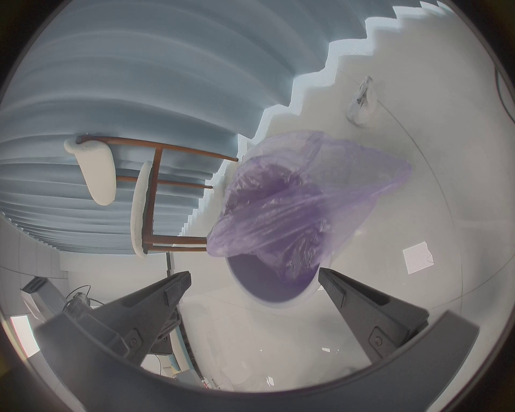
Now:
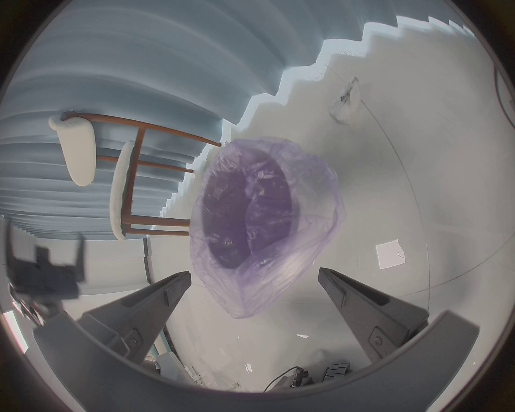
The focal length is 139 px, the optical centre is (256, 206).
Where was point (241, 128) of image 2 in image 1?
[256, 141]
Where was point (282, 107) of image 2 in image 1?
[296, 117]
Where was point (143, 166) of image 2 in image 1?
[163, 185]
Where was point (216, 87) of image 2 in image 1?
[228, 103]
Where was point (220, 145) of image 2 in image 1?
[237, 160]
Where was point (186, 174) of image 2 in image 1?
[205, 190]
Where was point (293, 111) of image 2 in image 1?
[308, 120]
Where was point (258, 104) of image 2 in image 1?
[272, 116]
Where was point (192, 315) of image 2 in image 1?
[214, 329]
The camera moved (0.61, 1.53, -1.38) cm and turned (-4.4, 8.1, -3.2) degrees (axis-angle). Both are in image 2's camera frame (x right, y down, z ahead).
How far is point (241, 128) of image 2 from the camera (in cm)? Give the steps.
In image 1: (256, 141)
Lens distortion: too large to triangulate
Depth ≈ 58.9 cm
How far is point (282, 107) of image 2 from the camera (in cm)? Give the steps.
In image 1: (296, 117)
Lens distortion: too large to triangulate
Depth ≈ 44.3 cm
